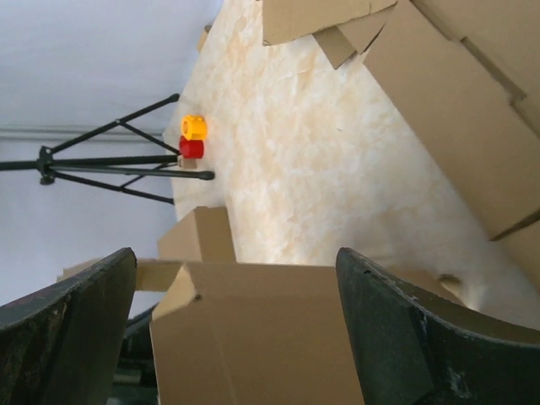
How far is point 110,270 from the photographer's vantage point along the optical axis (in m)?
0.11

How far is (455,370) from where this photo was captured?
6.8cm

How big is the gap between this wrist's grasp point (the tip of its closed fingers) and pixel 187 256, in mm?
513

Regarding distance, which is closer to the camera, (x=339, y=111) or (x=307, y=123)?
(x=339, y=111)

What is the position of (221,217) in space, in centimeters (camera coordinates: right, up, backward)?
(-8.5, -2.5, -62.5)

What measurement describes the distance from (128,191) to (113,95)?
219 mm

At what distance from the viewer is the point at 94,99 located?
791mm

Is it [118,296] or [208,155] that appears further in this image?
[208,155]

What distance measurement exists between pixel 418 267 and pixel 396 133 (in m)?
0.12

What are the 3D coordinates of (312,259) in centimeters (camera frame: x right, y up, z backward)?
(5.0, -6.8, -44.1)

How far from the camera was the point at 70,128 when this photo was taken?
862 millimetres

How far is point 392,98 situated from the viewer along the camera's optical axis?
293 mm

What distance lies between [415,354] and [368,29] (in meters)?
0.29

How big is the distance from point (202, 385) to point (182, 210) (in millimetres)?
720

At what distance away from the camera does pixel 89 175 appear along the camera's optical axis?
2.784 ft

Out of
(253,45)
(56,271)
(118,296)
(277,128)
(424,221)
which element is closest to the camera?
(118,296)

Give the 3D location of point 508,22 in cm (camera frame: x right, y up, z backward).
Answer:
(13.9, 10.6, -22.2)

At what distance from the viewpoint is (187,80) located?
0.77 m

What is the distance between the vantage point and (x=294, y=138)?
45.9 cm

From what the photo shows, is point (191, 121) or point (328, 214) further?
point (191, 121)

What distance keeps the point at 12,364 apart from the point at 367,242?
0.33m

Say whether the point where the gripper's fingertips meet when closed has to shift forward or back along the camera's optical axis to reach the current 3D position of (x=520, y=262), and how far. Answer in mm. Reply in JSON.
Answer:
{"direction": "forward", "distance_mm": 68}

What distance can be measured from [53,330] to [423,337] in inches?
3.21

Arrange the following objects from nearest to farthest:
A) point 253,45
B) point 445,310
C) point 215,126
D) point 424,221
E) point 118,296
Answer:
point 445,310 → point 118,296 → point 424,221 → point 253,45 → point 215,126

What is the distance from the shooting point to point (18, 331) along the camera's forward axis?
0.07m

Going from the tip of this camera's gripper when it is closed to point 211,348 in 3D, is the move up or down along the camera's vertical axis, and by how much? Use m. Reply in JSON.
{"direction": "down", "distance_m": 0.045}

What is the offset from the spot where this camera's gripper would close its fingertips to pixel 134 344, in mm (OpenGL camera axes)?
(-97, -95, -141)
